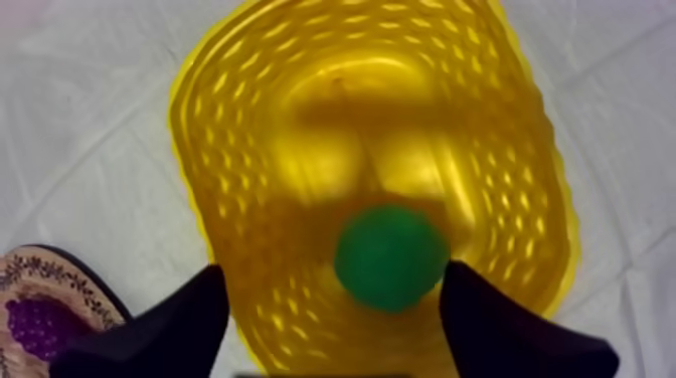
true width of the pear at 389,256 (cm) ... 6.5
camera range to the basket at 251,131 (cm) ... 26.1
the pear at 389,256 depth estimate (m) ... 0.218
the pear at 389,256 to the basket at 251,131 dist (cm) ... 12.6
